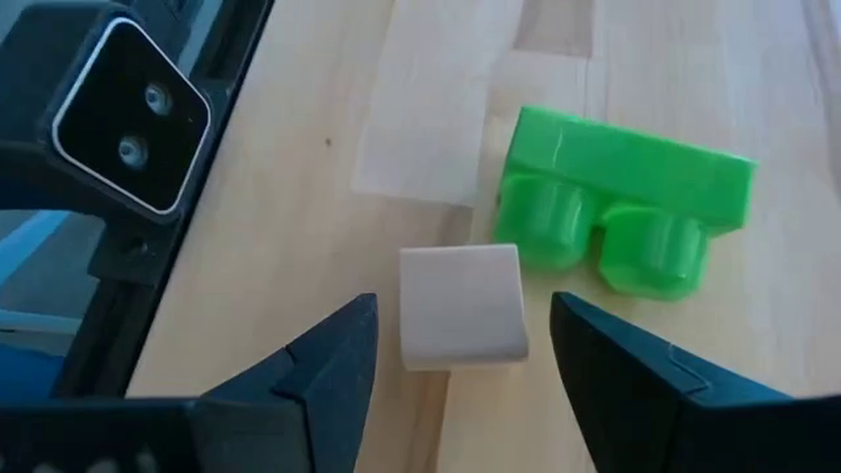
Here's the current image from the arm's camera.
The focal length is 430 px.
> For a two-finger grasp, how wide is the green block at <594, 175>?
Something like 4.1 cm.
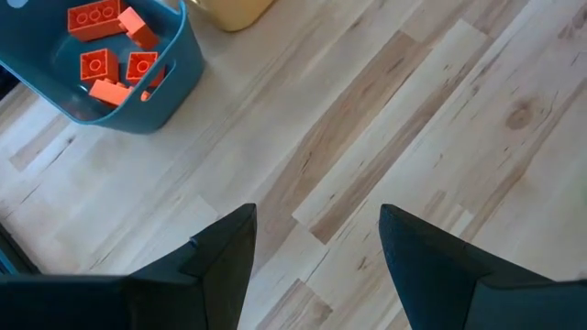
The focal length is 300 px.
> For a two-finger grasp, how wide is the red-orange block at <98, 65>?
Something like 3.9 cm.
